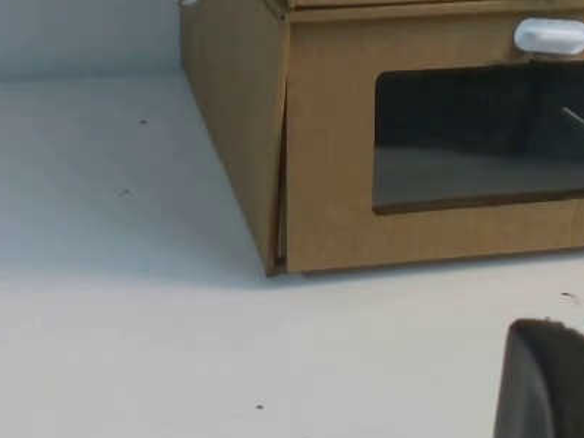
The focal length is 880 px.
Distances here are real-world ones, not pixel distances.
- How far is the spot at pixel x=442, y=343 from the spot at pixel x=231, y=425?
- 4.4 inches
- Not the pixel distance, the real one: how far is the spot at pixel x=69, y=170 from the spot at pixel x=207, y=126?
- 4.1 inches
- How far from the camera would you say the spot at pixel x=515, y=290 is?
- 18.1 inches
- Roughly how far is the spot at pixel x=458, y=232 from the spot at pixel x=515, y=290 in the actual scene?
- 1.6 inches
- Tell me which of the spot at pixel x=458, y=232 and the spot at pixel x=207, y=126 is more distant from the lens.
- the spot at pixel x=207, y=126
